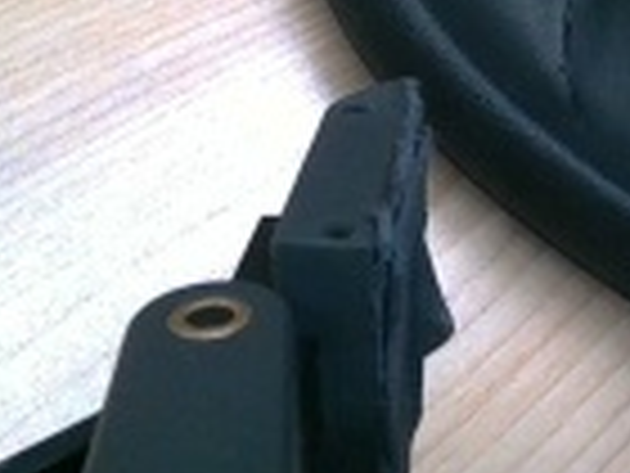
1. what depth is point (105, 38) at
16.3 centimeters.
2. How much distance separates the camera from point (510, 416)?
15.3 centimeters.
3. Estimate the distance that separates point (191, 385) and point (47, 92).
10.1 centimeters.
